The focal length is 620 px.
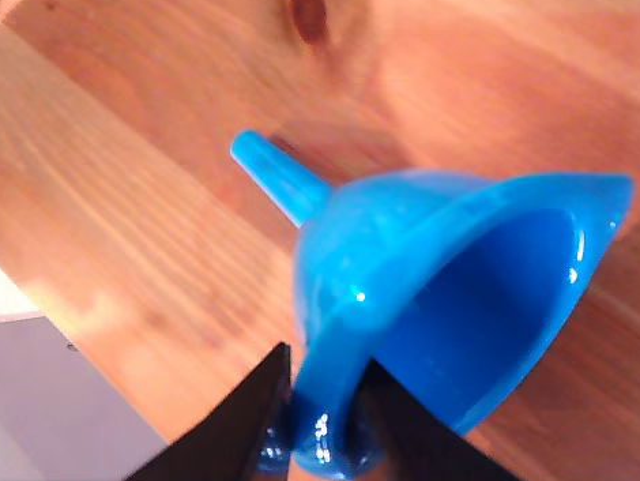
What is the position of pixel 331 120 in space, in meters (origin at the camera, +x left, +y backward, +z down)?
(-0.004, -0.187, -0.036)

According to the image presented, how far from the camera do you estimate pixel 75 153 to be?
235mm

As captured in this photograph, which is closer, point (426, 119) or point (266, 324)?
point (426, 119)

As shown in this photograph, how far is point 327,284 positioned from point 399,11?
0.098 metres

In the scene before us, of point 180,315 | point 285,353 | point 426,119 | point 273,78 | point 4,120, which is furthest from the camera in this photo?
point 4,120

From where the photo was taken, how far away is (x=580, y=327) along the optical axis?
16.2 cm

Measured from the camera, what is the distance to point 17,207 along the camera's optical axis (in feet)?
0.829

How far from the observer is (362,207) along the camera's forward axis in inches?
4.85

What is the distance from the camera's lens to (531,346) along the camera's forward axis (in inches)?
5.97

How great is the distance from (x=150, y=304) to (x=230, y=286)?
0.037 metres

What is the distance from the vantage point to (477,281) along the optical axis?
16.0 centimetres

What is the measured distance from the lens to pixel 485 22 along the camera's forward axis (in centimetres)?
16.5

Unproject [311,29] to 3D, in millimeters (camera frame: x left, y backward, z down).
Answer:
(3, -187, -64)

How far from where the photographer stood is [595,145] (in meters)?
0.156

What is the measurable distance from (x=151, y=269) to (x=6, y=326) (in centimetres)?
8.5

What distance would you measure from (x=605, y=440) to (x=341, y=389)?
3.78 inches

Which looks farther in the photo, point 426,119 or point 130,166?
point 130,166

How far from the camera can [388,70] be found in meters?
0.178

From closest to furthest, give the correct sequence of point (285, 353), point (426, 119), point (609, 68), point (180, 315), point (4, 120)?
point (285, 353)
point (609, 68)
point (426, 119)
point (180, 315)
point (4, 120)

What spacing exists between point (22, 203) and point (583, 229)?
0.697 feet

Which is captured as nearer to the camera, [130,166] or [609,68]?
[609,68]

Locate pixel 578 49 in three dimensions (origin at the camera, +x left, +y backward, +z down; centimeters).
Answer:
(-6.4, -15.6, -4.8)
